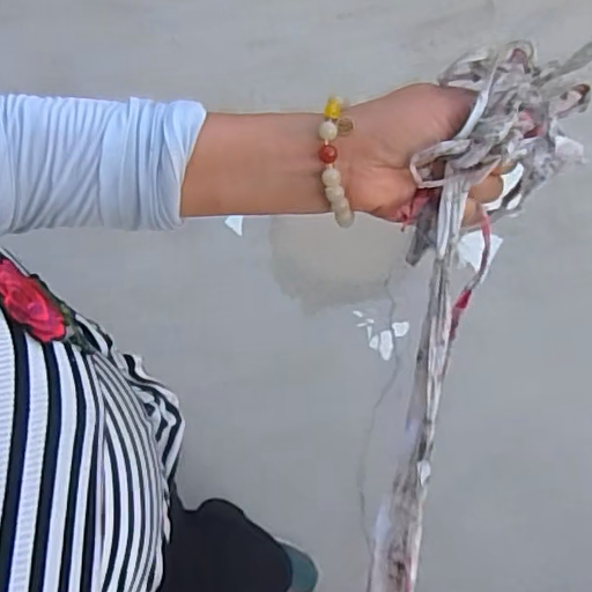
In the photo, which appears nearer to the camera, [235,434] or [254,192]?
[254,192]

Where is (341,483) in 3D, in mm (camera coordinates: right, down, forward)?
(82, 347, 1294)

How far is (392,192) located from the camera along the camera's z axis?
365mm

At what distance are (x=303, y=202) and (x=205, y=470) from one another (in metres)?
1.045

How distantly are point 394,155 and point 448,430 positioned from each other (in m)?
1.067

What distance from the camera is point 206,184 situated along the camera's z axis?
37.0 cm

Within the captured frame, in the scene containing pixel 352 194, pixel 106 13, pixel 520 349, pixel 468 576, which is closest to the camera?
pixel 352 194

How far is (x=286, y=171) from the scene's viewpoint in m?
0.361

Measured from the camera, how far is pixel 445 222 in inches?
14.31

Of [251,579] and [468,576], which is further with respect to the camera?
[468,576]

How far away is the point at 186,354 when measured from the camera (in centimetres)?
141.1

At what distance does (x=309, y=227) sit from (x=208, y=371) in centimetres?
36.7

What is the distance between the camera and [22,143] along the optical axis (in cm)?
35.4

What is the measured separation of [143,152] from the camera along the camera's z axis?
14.17 inches

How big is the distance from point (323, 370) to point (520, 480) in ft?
1.365

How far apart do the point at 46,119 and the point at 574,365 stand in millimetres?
1254

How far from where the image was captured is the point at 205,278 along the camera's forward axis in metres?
1.420

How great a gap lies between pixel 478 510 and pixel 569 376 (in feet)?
1.052

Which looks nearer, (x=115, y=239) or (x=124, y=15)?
(x=115, y=239)

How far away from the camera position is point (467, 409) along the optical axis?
1351 millimetres

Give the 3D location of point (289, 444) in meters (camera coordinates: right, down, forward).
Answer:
(-0.015, 0.288, 1.341)

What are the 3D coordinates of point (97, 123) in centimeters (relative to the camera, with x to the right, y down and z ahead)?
(-11.2, -9.7, 36.1)

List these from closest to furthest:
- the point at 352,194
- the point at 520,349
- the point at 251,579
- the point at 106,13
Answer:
the point at 352,194 < the point at 251,579 < the point at 520,349 < the point at 106,13
